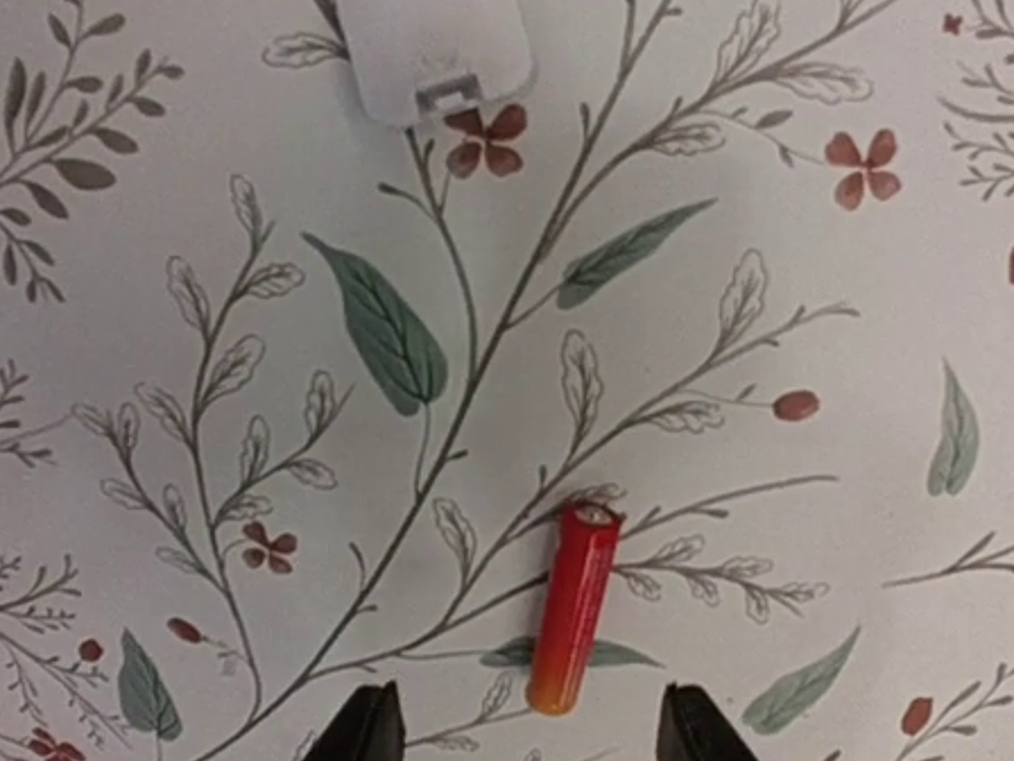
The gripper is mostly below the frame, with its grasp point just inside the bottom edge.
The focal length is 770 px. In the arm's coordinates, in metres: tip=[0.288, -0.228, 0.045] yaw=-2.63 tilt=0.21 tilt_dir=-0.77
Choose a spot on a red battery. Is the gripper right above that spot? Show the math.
Red battery: at (587, 524)
Going straight down, the gripper lands at: (543, 577)
Gap right in the image ~ 0.007 m
Gap up in the image ~ 0.011 m
Image right, in the arm's axes = (cos(yaw), sin(yaw)) = (cos(-2.63), sin(-2.63)) = (-0.872, -0.490)
Image up, in the arm's axes = (-sin(yaw), cos(yaw)) = (0.490, -0.872)
Move = gap right * image right + gap up * image up = 0.007 * (-0.872, -0.490) + 0.011 * (0.490, -0.872) = (-0.001, -0.013) m
Target = tip + move = (0.288, -0.228) + (-0.001, -0.013) = (0.287, -0.241) m
Length of the move = sqrt((-0.001)**2 + (-0.013)**2) = 0.013 m
Lined up (within 0.02 m)? 0.013 < 0.02, so yes
